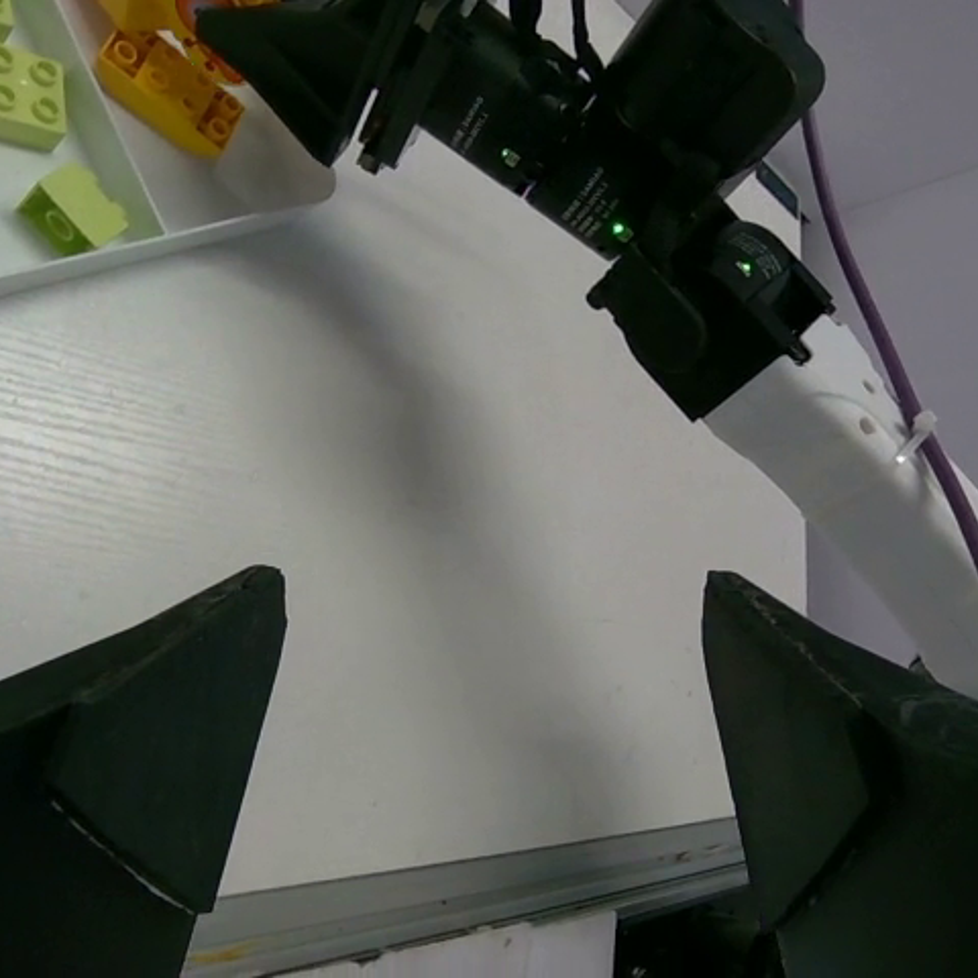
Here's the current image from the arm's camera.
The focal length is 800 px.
**If you stood beside the camera facing the same way as the lens, which side is the lime green lego at pixel (x=15, y=86) on, right or left?
[A] left [B] right**
A

**To centre the orange lego at pixel (x=141, y=70) in the frame, would a left or right pan of the camera help?
[A] right [B] left**
B

